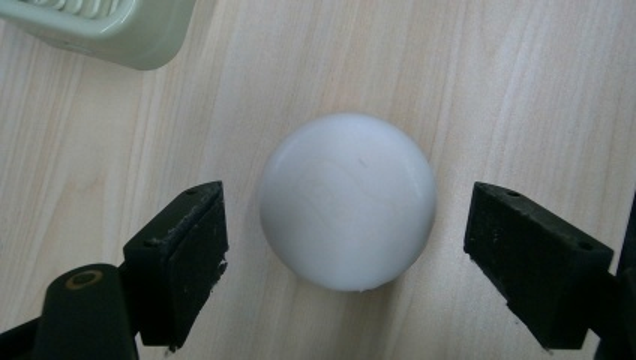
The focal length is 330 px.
Operator: Can you tell how much farther the camera is from the spot at pixel [411, 282] than from the ball located at [345, 200]?
a: 31 millimeters
b: 60 millimeters
c: 16 millimeters
d: 115 millimeters
Robot: a
Operator: Give me the range from the camera to the spot at pixel [416, 188].
a: 243 millimeters
b: 533 millimeters
c: 1167 millimeters
d: 111 millimeters
Robot: d
Operator: Please report the distance between the lens and the spot at pixel [113, 170].
a: 351 millimeters
b: 161 millimeters
Robot: b
